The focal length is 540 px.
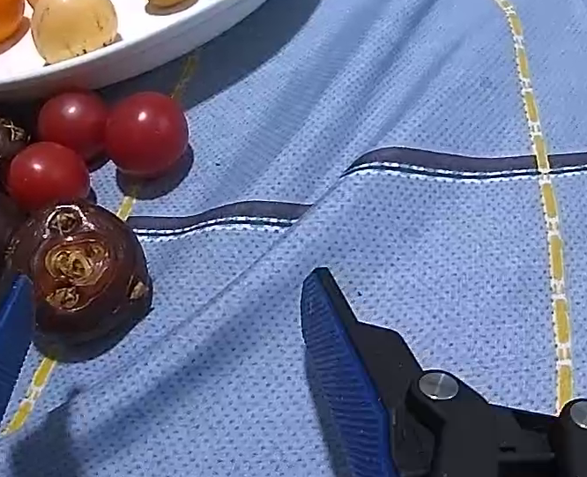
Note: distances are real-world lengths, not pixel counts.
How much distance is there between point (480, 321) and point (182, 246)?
0.094 m

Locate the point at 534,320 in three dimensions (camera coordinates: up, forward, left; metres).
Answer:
(-0.025, 0.140, -0.067)

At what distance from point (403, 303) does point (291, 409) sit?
0.042 metres

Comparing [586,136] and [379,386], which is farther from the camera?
[586,136]

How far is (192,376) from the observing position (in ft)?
0.458

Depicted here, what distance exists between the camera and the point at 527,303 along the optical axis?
14.2 cm

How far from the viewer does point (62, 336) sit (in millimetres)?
141

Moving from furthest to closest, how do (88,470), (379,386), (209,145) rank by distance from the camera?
1. (209,145)
2. (88,470)
3. (379,386)

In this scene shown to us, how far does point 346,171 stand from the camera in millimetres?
170

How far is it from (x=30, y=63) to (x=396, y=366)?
23.5cm

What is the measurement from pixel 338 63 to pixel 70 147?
109 mm

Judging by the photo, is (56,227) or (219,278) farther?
(219,278)

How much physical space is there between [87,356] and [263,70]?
136 mm

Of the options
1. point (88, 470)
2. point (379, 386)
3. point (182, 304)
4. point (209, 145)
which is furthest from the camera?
point (209, 145)

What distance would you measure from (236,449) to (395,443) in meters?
0.065

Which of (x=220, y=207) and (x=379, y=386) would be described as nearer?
(x=379, y=386)

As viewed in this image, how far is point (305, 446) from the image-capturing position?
0.424 ft

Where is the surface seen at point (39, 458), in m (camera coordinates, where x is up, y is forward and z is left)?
(-0.063, 0.129, 0.065)

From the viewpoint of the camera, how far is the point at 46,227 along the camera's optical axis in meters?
0.140

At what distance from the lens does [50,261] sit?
5.44 inches

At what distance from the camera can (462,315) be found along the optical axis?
0.474 ft

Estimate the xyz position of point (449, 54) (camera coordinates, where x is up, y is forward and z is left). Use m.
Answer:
(0.069, 0.201, -0.064)

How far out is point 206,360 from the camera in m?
0.142
